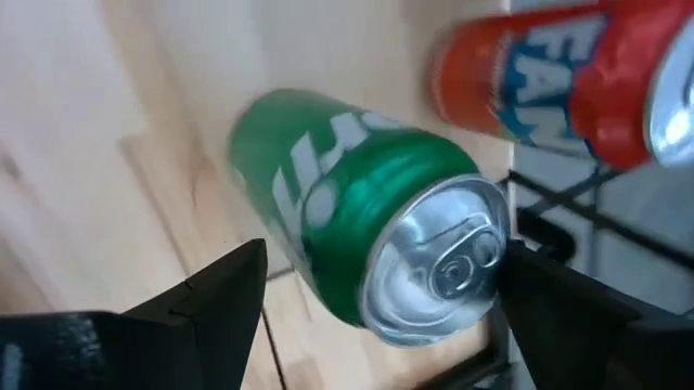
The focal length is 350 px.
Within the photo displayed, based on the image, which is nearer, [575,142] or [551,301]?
[551,301]

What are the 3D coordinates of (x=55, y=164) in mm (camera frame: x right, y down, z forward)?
(-164, -18, 195)

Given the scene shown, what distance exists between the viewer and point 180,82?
8.00 inches

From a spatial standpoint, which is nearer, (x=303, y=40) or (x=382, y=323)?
(x=382, y=323)

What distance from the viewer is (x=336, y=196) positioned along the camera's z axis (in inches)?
3.48

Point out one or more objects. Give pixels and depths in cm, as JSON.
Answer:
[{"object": "green aluminium can", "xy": [347, 234], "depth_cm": 8.5}]

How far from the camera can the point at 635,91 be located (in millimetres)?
112

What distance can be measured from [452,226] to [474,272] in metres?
0.015

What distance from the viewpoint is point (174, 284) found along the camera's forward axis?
242 mm

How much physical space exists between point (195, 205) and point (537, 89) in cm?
20.4

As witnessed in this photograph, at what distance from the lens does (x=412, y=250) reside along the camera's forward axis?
84 mm

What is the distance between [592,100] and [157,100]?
0.214 metres

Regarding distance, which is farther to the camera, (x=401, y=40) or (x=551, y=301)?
(x=401, y=40)

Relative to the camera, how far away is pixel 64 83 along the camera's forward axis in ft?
0.606

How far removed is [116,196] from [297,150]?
0.160m

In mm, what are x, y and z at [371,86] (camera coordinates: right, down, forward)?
(13, -62, 198)

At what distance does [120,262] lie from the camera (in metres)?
0.225

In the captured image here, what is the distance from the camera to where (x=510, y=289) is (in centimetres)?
9.4
